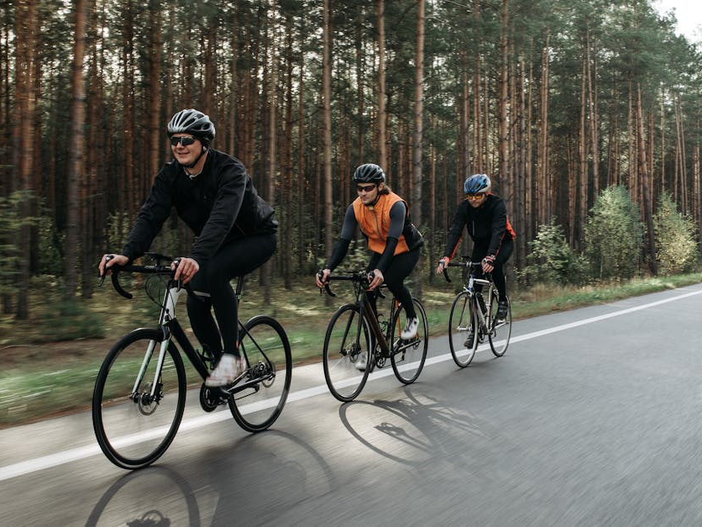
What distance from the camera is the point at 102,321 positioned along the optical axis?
1269cm

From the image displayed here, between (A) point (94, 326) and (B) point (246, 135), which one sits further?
(B) point (246, 135)

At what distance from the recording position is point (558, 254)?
2284cm

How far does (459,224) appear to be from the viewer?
7380 mm

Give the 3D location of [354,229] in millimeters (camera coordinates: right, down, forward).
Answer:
(41, -333, 5855)

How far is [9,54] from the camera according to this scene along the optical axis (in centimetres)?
2117

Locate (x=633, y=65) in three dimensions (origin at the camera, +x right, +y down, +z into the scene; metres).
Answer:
(14.29, -10.02, 29.76)

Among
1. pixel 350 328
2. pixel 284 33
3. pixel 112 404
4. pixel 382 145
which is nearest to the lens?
pixel 112 404

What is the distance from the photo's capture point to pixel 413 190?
750 inches

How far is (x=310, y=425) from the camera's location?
4.48m

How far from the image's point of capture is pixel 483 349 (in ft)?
26.1

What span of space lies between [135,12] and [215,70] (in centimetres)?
642

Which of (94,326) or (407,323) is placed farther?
(94,326)

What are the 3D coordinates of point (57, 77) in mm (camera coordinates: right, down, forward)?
(-11185, -7095, 23780)

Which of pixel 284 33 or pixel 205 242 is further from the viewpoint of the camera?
pixel 284 33

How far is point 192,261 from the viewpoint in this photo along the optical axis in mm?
3467

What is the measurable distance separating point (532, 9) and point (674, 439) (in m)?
19.4

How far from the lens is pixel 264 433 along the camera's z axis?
4.32 m

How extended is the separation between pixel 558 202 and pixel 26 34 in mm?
45134

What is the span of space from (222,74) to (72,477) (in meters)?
24.9

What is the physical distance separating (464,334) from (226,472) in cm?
415

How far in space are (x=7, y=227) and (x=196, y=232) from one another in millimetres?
8368

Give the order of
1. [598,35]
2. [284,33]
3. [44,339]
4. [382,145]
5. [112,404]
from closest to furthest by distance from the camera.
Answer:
1. [112,404]
2. [44,339]
3. [382,145]
4. [284,33]
5. [598,35]
